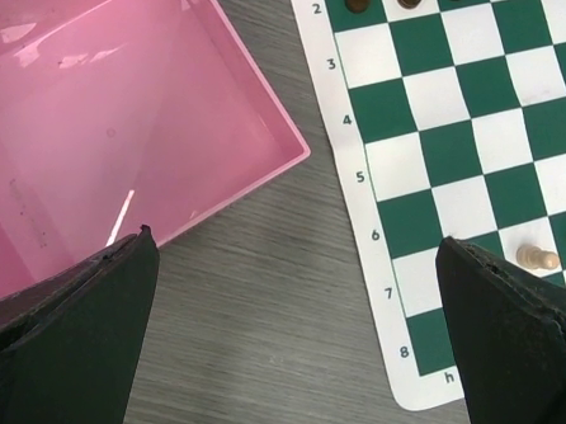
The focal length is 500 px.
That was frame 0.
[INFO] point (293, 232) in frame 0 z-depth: 30.5 centimetres
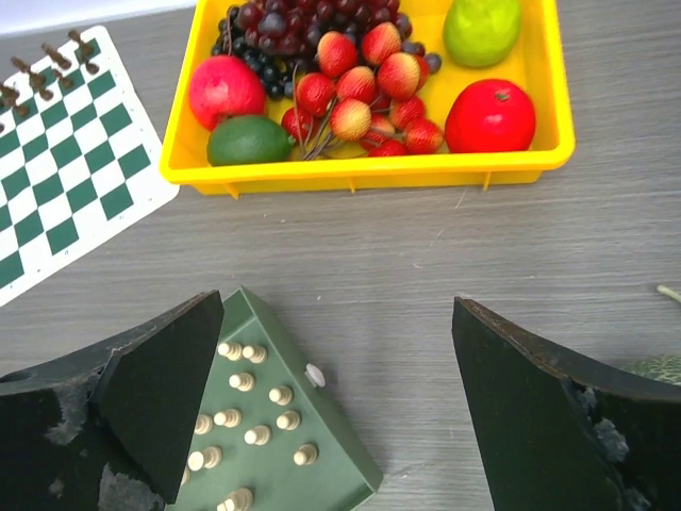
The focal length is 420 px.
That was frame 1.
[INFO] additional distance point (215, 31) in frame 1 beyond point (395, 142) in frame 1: 8.9 centimetres
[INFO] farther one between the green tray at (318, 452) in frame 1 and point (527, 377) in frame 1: the green tray at (318, 452) in frame 1
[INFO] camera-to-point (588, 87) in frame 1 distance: 40.4 centimetres
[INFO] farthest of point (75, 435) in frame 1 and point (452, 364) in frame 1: point (452, 364) in frame 1
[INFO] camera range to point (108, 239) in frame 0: 29.5 centimetres
